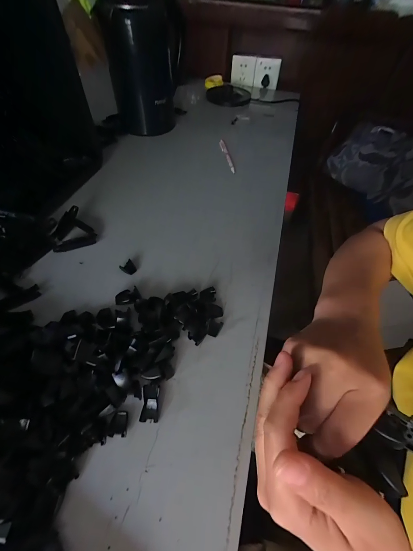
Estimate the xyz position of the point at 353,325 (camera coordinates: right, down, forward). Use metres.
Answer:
(0.123, 0.042, 0.204)

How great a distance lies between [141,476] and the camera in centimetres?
23.2

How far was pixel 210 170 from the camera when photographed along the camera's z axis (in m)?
0.794

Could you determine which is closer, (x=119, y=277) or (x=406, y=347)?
(x=119, y=277)

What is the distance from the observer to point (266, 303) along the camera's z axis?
36.0 cm

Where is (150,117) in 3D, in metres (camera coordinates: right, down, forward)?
(-0.160, -0.449, 0.688)

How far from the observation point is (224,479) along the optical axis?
23.3 centimetres

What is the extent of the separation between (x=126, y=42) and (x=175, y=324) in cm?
61.9

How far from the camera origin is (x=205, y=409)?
0.865 ft

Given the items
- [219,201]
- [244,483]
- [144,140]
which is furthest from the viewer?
[219,201]

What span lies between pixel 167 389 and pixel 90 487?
0.344 feet

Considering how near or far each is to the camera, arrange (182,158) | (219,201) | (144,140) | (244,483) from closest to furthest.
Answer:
(244,483) < (144,140) < (182,158) < (219,201)

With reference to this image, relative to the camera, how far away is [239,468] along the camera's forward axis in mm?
238

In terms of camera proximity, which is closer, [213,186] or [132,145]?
[132,145]

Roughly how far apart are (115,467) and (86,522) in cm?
4.1

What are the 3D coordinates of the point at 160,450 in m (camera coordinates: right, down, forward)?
(-0.047, 0.176, 0.244)

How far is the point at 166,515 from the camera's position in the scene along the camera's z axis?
0.709ft

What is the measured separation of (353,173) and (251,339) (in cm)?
88.6

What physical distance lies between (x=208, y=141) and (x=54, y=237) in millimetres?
572

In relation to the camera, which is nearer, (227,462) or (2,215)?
(227,462)

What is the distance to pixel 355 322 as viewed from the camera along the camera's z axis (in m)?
0.206

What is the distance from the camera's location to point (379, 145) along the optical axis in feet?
2.776

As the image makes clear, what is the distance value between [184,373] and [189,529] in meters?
0.130
